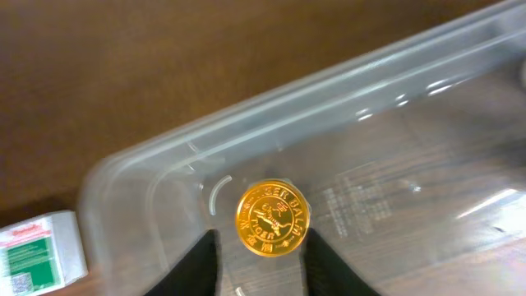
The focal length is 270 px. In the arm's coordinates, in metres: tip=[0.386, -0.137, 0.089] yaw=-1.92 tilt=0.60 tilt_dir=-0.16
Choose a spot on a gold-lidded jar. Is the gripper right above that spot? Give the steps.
Gold-lidded jar: at (273, 215)
Spot straight below the gripper: (271, 227)
Gap right in the image: about 0.001 m
Gap up in the image: about 0.006 m
Image right, in the arm's axes = (cos(yaw), sin(yaw)) = (cos(-1.92), sin(-1.92)) = (-0.342, -0.940)
Image up, in the arm's axes = (-sin(yaw), cos(yaw)) = (0.940, -0.342)
Move = gap right * image right + gap up * image up = 0.001 * (-0.342, -0.940) + 0.006 * (0.940, -0.342) = (0.005, -0.003) m
Goal = tip + move = (0.386, -0.137) + (0.005, -0.003) = (0.391, -0.140) m
Length of the move = sqrt(0.005^2 + (-0.003)^2) = 0.006 m
Lined up (within 0.02 m)? 0.006 < 0.02, so yes
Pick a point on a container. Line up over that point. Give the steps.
Container: at (391, 134)
Spot straight below the gripper: (271, 227)
Gap right in the image: about 0.082 m
Gap up in the image: about 0.058 m
Image right, in the arm's axes = (cos(yaw), sin(yaw)) = (cos(-1.92), sin(-1.92)) = (-0.342, -0.940)
Image up, in the arm's axes = (-sin(yaw), cos(yaw)) = (0.940, -0.342)
Move = gap right * image right + gap up * image up = 0.082 * (-0.342, -0.940) + 0.058 * (0.940, -0.342) = (0.026, -0.097) m
Goal = tip + move = (0.386, -0.137) + (0.026, -0.097) = (0.412, -0.234) m
Length of the move = sqrt(0.026^2 + (-0.097)^2) = 0.100 m
Already lined up (within 0.02 m)? 0.100 >= 0.02, so no
